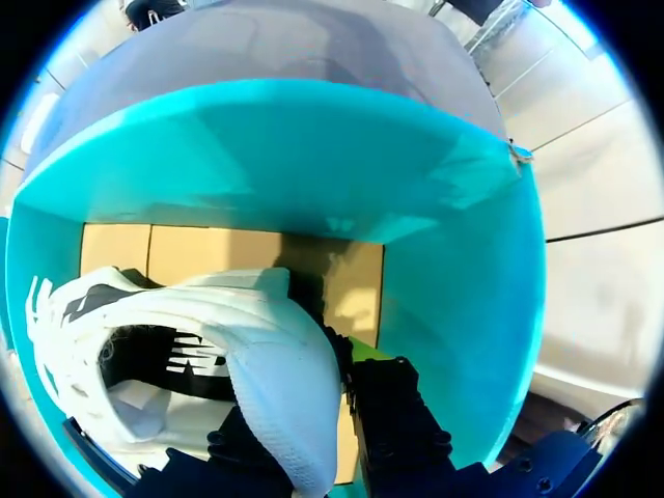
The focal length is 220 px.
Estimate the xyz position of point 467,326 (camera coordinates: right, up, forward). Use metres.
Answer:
(0.054, -0.029, 0.072)

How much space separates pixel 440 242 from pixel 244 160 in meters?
0.092

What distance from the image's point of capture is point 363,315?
6.71 inches

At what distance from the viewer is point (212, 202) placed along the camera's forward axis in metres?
0.102

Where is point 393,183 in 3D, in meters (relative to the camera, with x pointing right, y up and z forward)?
(0.022, 0.024, 0.071)

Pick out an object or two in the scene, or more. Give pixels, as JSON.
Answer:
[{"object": "white shoe", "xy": [260, 343]}]

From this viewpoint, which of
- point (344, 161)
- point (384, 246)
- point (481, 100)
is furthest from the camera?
point (481, 100)

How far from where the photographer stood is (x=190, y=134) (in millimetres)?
45

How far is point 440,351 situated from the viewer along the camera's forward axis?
0.087 meters

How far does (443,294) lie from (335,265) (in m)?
0.094

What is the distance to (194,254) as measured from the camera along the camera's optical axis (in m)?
0.158

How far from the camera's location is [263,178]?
0.076 metres

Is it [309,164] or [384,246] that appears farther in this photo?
[384,246]

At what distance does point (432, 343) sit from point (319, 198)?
89mm

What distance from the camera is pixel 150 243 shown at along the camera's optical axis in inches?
6.02

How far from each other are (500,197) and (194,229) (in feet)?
0.663

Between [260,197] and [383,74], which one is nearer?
[260,197]

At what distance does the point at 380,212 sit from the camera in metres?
0.103
